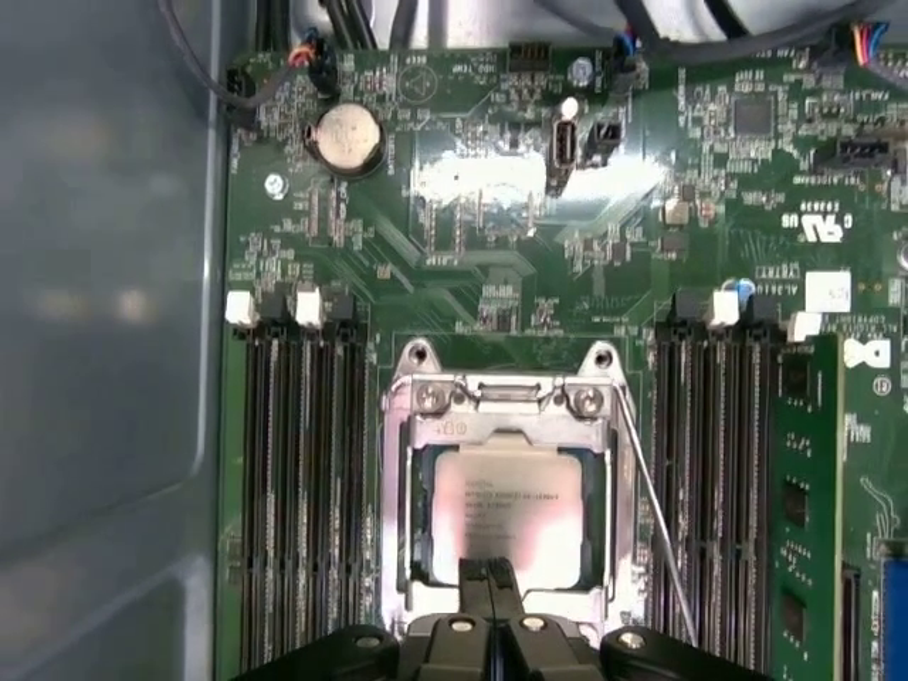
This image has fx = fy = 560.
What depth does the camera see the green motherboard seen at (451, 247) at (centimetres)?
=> 17.3
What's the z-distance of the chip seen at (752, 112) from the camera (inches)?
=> 6.6
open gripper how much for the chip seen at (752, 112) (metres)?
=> 0.012
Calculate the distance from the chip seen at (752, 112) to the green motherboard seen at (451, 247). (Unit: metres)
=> 0.100
